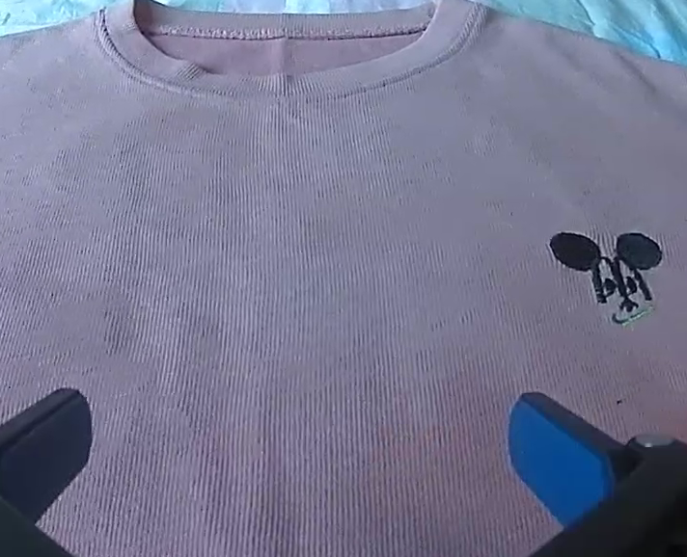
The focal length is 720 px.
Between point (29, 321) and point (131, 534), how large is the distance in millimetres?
89

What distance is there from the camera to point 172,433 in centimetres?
20.9

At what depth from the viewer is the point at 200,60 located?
346 millimetres

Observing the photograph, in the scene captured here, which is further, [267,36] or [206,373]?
[267,36]

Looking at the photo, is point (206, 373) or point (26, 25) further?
point (26, 25)

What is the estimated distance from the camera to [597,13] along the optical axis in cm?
38.8

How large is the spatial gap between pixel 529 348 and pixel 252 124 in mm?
155

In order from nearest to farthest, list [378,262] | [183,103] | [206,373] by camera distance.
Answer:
[206,373] < [378,262] < [183,103]

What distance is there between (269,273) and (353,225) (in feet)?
0.12

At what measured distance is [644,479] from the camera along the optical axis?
90 millimetres

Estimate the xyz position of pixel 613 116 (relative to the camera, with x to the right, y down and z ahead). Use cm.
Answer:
(12.7, -7.4, 31.5)

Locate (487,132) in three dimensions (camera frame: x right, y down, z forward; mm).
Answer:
(63, -63, 306)

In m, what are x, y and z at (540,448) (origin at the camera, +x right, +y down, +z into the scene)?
(0.037, 0.032, 0.129)

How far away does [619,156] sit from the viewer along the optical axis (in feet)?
0.97

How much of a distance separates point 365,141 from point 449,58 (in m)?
0.08

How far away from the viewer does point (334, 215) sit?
271 mm

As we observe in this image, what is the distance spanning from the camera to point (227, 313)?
240 mm

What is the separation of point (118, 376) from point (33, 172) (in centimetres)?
11.7

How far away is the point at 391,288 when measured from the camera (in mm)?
248

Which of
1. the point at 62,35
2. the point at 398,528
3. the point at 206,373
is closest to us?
the point at 398,528

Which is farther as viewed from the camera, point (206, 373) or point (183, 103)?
point (183, 103)

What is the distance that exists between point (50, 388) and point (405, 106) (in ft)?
0.64

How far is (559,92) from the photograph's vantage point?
0.33 meters
